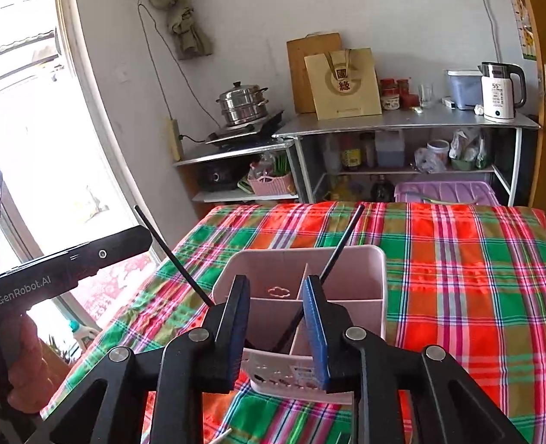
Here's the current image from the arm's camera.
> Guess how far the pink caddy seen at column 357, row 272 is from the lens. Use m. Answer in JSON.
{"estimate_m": 0.235}
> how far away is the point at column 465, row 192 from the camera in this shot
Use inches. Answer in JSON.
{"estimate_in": 40.6}
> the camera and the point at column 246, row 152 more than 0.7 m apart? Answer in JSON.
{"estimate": true}
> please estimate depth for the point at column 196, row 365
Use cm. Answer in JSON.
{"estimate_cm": 6.6}
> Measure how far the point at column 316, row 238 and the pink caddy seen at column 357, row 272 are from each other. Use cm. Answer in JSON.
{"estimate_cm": 23.9}
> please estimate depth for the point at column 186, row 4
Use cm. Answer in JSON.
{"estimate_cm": 119.3}
